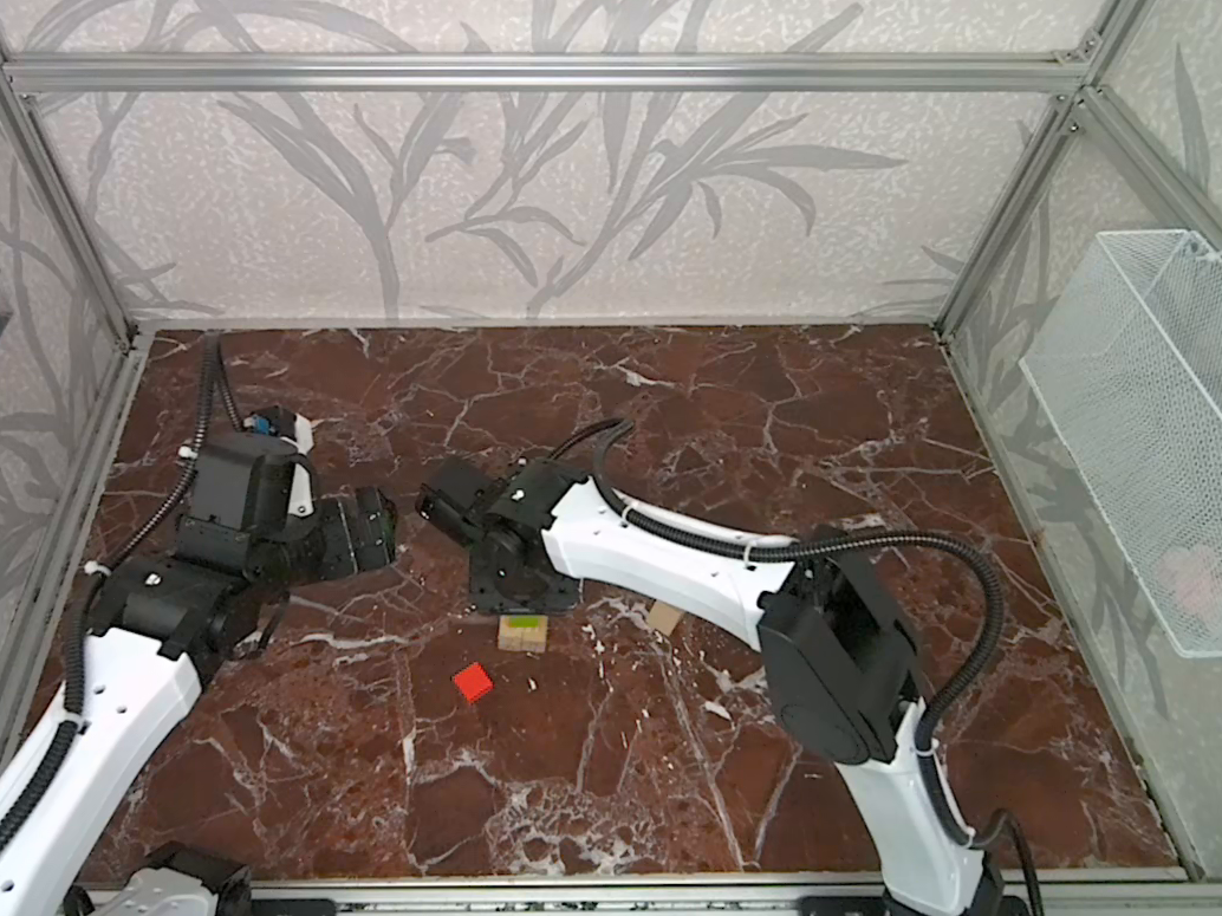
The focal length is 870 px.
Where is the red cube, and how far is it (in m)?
(473, 680), 0.903 m
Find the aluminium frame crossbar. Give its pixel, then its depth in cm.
(25, 73), 95.5 cm
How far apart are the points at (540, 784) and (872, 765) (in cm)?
37.6
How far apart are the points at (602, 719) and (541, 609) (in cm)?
15.7
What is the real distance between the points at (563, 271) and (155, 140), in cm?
54.9
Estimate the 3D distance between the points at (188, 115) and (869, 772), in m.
0.96
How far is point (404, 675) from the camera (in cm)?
91.4
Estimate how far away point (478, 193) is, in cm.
112.1
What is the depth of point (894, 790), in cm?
57.5
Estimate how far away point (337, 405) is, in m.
1.16
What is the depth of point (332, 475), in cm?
108.3
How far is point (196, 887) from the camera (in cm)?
63.7
